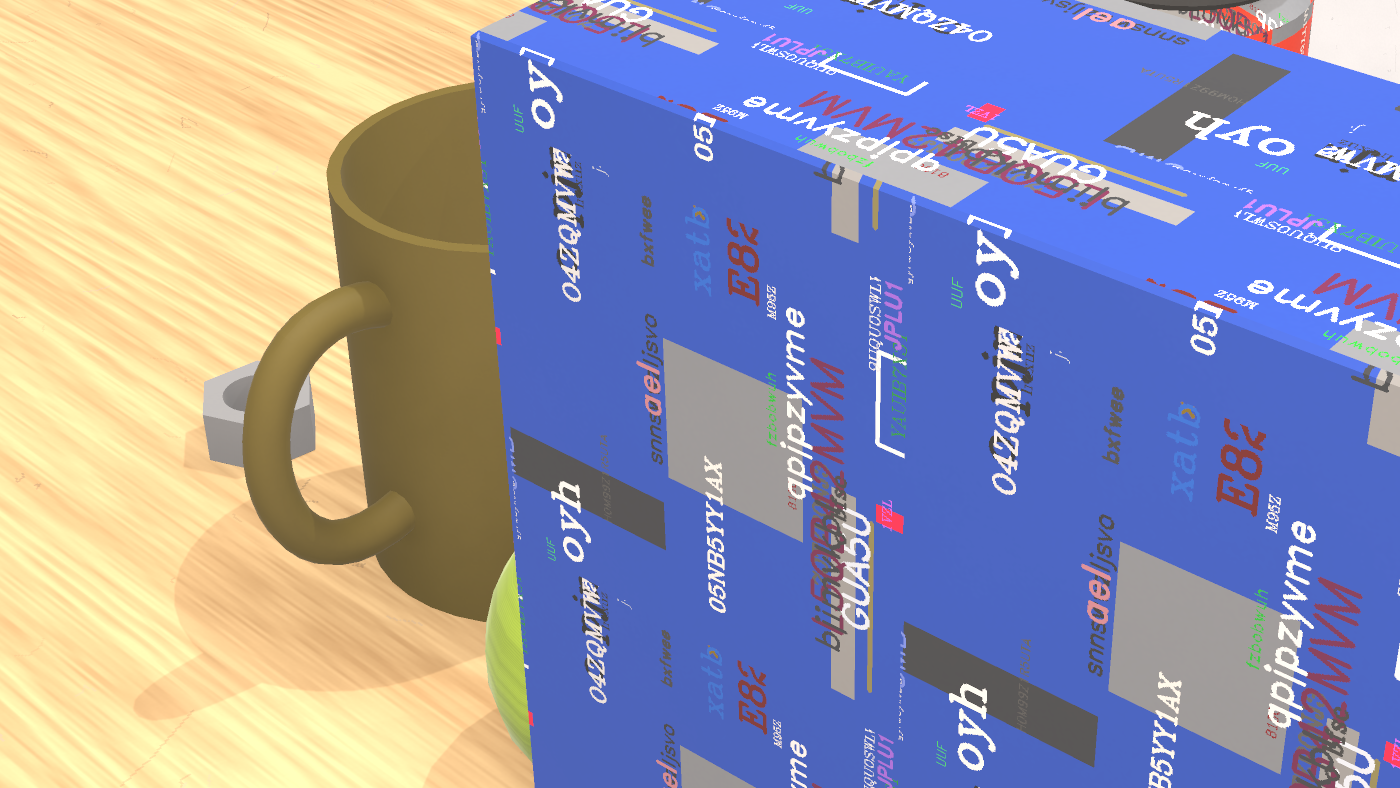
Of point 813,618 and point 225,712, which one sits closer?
point 813,618

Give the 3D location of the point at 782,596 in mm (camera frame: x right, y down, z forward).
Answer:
(11, 28, 349)

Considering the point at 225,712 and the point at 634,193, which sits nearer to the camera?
the point at 634,193

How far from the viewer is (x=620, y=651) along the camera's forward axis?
1.252ft

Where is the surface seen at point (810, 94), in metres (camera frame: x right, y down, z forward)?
(0.014, -0.038, 0.322)

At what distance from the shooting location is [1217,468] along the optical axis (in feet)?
0.94

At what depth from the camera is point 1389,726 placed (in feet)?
0.94

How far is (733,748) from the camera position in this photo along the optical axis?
1.224 feet

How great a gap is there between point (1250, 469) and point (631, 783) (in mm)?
144

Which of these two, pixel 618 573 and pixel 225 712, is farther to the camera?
pixel 225 712

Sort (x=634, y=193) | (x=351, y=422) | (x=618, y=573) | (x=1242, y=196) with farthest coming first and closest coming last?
(x=351, y=422) > (x=618, y=573) > (x=634, y=193) > (x=1242, y=196)

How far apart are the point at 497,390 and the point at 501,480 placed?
0.91 inches

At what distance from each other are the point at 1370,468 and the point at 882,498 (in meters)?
0.07

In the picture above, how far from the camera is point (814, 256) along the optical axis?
0.32 metres

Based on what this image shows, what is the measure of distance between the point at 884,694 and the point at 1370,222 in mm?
96

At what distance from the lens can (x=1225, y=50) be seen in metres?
0.33

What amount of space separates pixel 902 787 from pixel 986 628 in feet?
0.12

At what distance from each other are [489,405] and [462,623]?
0.06 metres

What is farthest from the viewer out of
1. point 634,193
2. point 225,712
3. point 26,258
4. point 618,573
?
point 26,258

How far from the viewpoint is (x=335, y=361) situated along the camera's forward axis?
65.3 cm

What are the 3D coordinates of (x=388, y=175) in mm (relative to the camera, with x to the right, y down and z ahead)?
(-70, -49, 566)

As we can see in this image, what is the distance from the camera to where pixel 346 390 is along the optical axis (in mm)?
642

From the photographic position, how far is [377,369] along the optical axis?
21.23 inches
